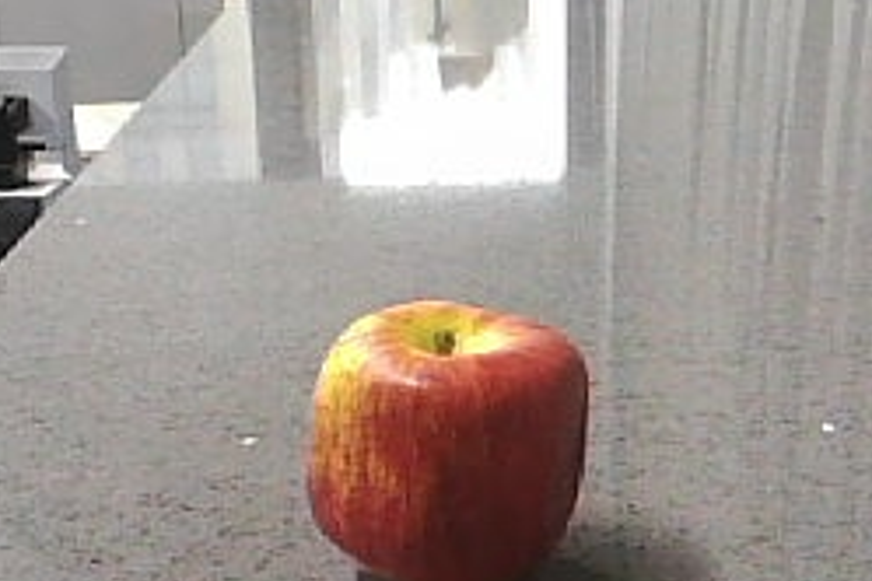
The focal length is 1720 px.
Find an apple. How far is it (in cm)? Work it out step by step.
Location: (446, 449)
Edges: (308, 435), (583, 465)
Apparent size = sqrt((583 - 308)**2 + (465 - 435)**2) = 277 px
Physical size ~ 6.8 cm
Depth = focal length * physical size / apparent size = 1720 * 6.8 / 277 = 42.2 cm
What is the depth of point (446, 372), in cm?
41.0
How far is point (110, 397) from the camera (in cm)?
59.0
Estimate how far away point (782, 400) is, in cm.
57.1
